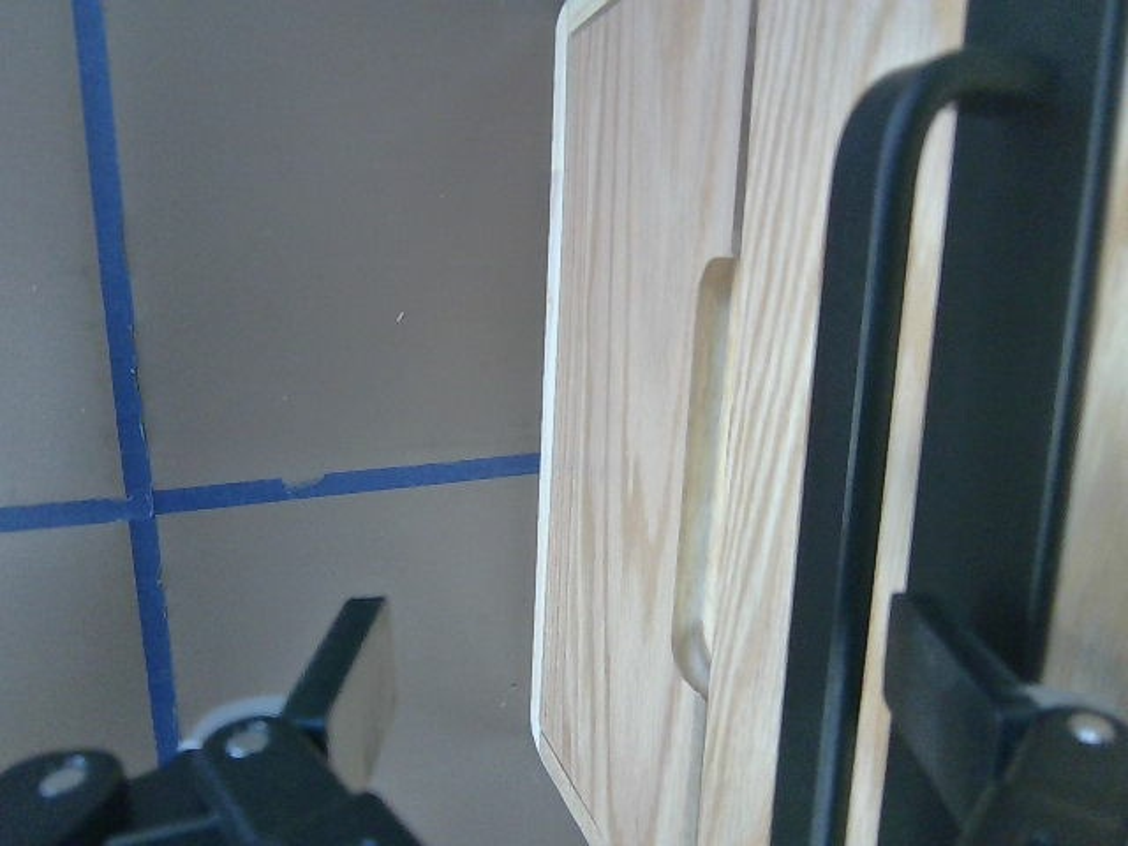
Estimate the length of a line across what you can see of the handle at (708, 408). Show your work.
Physical size ≈ 12.3 cm
Opposite edges: (688, 683), (719, 258)
Size in the image = √((719 − 688)² + (683 − 258)²) = 426 px
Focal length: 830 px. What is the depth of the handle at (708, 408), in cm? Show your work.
Depth = focal length × physical size / size in the image = 830 × 12.3 / 426 = 24.0 cm
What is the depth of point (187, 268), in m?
0.32
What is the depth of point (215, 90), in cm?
31.0
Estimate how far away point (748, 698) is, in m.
0.21
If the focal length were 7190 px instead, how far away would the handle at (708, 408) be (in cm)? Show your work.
Depth = focal length × physical size / size in the image = 7190 × 12.3 / 426 = 207.6 cm
